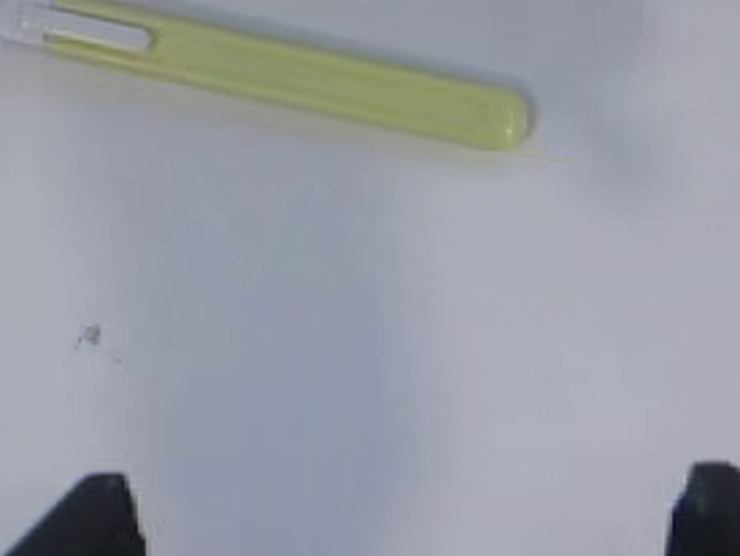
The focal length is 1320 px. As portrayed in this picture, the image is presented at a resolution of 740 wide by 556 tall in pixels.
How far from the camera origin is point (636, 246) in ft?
1.042

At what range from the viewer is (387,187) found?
1.057 feet

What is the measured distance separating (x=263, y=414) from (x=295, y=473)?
0.017 meters

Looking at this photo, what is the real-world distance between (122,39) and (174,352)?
0.078 meters

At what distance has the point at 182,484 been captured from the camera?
334mm

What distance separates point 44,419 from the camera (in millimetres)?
336

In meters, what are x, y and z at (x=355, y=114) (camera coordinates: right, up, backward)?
(-0.004, 0.039, -0.314)

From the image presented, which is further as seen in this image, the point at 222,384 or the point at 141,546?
the point at 222,384

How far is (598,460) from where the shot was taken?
0.323 m

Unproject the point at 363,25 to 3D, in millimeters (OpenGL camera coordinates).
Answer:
(-2, 61, -320)

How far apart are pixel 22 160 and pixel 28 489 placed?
8.3cm

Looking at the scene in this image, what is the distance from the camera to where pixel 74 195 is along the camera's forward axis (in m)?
0.330

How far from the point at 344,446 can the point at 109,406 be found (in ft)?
0.195

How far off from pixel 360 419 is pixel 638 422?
6.8cm

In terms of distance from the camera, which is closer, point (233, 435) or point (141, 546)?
point (141, 546)

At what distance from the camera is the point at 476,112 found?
31.1cm

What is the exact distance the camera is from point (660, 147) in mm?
315

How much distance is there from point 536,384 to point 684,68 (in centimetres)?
8.4

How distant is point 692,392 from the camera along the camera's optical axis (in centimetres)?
31.9

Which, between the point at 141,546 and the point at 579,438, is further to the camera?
the point at 579,438

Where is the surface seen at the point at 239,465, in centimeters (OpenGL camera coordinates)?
(-3.2, -4.6, -33.2)
